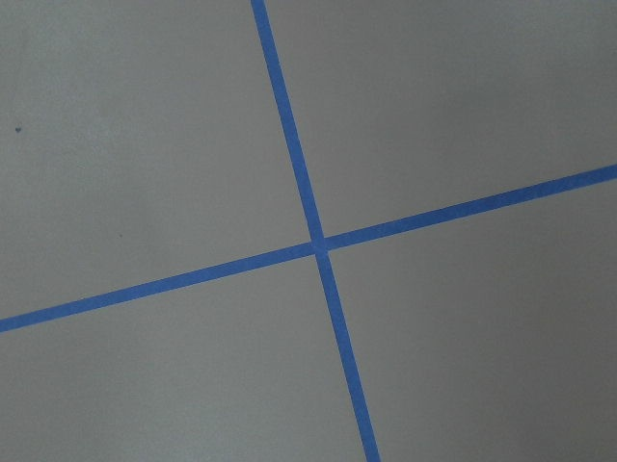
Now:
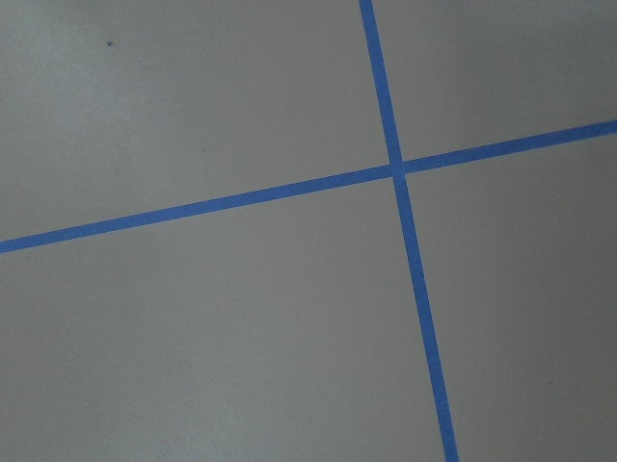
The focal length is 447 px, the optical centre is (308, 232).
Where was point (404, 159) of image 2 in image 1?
[325, 235]
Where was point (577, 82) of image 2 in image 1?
[498, 147]
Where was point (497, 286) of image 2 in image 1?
[430, 362]
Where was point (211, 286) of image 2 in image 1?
[137, 376]
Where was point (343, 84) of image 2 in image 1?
[258, 160]
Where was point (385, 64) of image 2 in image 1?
[299, 139]
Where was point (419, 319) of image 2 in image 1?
[353, 400]
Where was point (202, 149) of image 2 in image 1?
[119, 235]
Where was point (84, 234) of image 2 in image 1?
[4, 328]
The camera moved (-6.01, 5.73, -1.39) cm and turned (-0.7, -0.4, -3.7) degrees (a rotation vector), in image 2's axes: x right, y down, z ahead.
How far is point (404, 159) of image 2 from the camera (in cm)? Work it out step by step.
In image 1: (325, 235)
Lens distortion: small
Without the rotation = (325, 235) rotated by (0.7, 0.4, 3.7) degrees = (328, 231)
Disparity in x = 328 - 404 = -76 px
Pixels from centre = 328 - 308 = 20 px
Depth = (focal length · move right - pixels from centre · move ahead) / disparity = (447 · (-6.01) - 20 · (-1.39)) / (-76) = (-2686.47 - (-27.8)) / (-76) = -2658.67 / (-76) = 35.0 cm
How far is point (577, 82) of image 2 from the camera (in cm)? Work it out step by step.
In image 1: (498, 147)
Lens distortion: small
Without the rotation = (498, 147) rotated by (0.7, 0.4, 3.7) degrees = (507, 154)
Disparity in y = 154 - 82 = 72 px
Pixels from centre = 154 - 232 = -78 px
Depth = (focal length · move down - pixels from centre · move ahead) / disparity = (447 · 5.73 - (-78) · (-1.39)) / 72 = (2561.31 - 108.42) / 72 = 2452.89 / 72 = 34.1 cm
